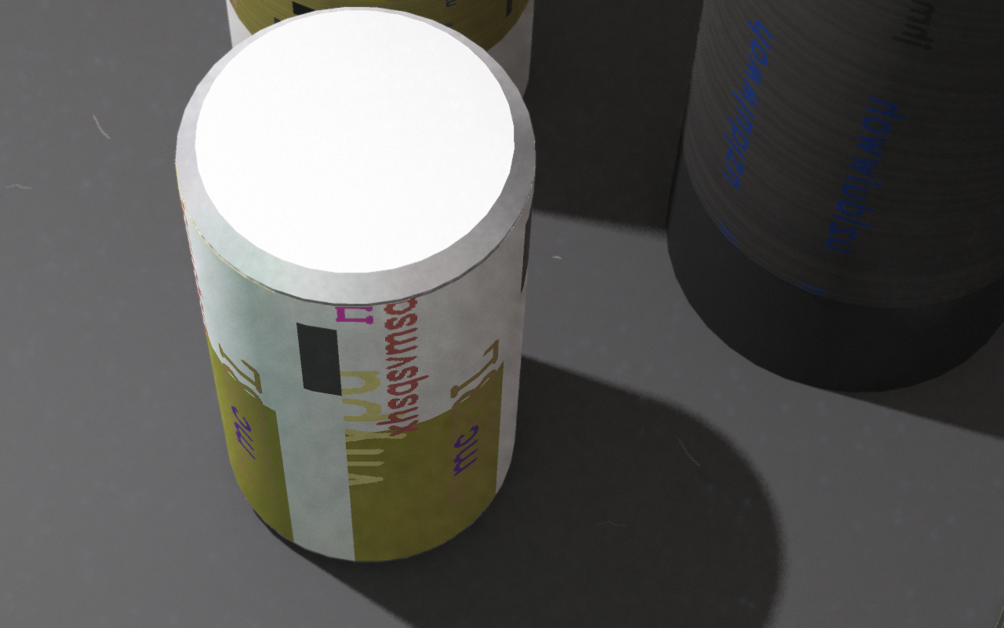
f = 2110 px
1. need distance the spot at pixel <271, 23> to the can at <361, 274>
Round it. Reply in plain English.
The Euclidean distance from the spot at pixel <271, 23> to the can at <361, 274> measures 13 centimeters.
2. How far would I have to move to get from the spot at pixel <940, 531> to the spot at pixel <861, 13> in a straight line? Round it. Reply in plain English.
The real-world distance between the spot at pixel <940, 531> and the spot at pixel <861, 13> is approximately 15 centimeters.
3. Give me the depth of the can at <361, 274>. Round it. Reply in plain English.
The distance between the lens and the can at <361, 274> is 37 centimeters.
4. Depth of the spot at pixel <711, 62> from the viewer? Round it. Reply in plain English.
The z-distance from the camera to the spot at pixel <711, 62> is 44 centimeters.
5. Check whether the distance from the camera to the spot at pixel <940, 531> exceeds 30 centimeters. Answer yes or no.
yes
